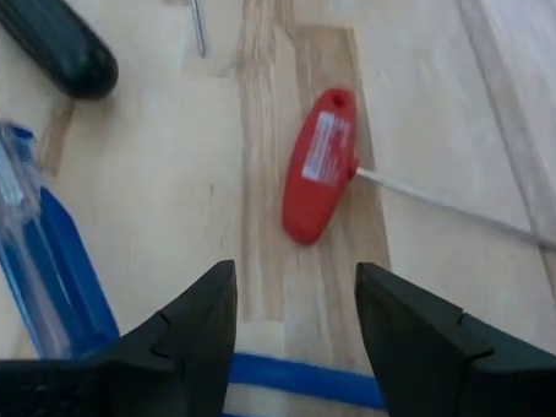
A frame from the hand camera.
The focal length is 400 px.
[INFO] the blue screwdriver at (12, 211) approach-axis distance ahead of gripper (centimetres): 2.3
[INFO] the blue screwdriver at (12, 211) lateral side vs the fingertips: left
